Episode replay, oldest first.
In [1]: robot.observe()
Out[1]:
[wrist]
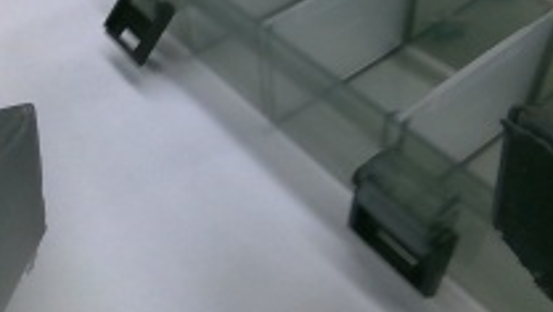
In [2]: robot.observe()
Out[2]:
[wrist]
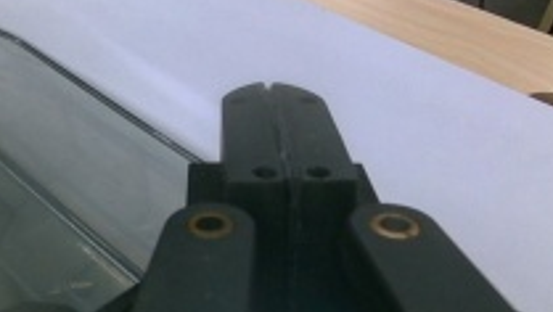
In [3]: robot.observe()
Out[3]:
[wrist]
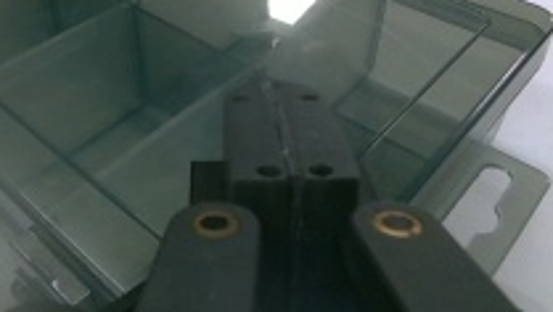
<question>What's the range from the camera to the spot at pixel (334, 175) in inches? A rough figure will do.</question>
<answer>3 inches</answer>
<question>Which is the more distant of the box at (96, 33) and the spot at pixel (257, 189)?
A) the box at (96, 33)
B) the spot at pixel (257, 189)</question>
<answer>A</answer>
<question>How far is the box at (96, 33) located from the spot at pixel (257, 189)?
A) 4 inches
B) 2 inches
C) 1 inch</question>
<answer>A</answer>
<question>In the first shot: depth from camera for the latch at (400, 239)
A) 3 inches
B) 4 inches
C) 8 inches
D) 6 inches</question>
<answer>D</answer>
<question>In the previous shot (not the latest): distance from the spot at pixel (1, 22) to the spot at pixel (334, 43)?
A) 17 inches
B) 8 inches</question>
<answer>B</answer>
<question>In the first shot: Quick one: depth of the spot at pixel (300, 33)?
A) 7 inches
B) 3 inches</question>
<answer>A</answer>
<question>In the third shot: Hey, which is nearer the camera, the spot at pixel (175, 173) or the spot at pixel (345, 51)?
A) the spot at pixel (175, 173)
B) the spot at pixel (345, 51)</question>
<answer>A</answer>
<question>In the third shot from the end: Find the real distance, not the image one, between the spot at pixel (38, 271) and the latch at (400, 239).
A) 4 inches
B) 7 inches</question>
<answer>A</answer>
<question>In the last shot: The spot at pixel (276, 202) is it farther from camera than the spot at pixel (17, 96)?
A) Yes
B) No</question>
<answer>B</answer>
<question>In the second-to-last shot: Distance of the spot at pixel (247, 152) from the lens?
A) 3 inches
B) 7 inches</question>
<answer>A</answer>
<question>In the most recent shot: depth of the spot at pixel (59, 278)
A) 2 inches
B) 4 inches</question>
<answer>B</answer>
